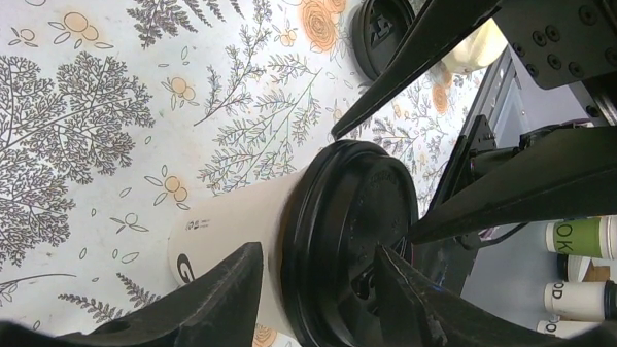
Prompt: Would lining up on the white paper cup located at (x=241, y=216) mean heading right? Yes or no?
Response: no

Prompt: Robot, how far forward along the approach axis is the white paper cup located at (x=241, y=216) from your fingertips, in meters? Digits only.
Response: 0.025

